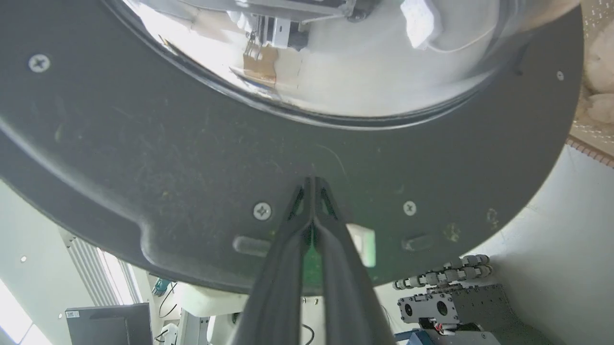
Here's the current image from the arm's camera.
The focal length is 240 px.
which is deeper the spot at pixel <241, 155> or the spot at pixel <569, 183>
Answer:
spot at pixel <569, 183>
